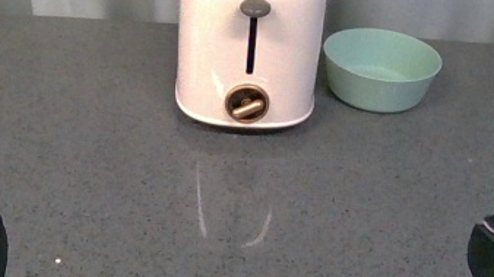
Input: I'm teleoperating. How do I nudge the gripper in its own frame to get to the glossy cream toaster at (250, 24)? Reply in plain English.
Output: The TCP reaches the glossy cream toaster at (250, 24) after a tool-frame translation of 5 centimetres right, 11 centimetres down and 37 centimetres forward.
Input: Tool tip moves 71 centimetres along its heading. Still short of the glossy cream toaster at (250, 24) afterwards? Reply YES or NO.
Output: NO
